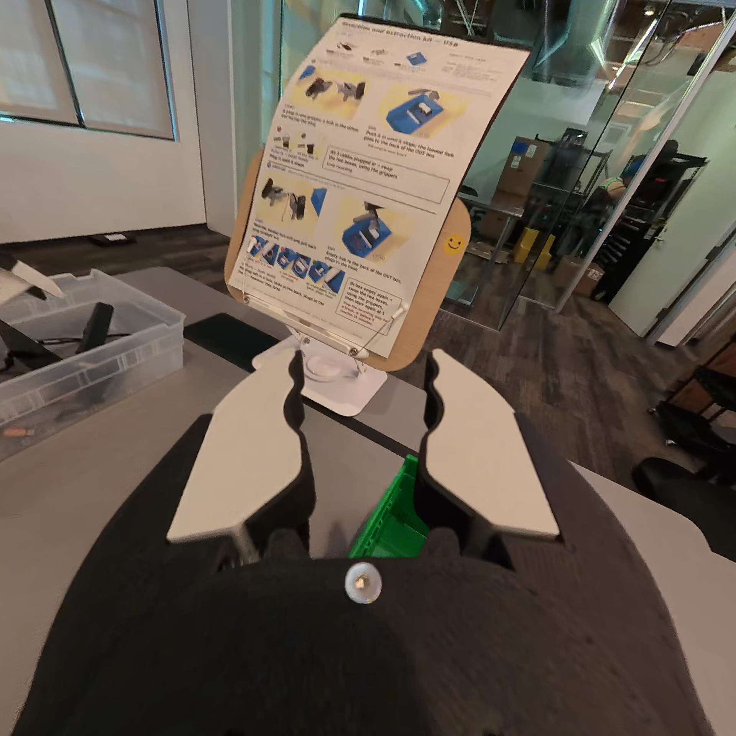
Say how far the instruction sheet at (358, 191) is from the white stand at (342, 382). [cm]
Around 31.3 cm

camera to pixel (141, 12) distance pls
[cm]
Around 223.4 cm

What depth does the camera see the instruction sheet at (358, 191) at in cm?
Around 40.1 cm

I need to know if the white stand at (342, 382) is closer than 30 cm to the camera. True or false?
False

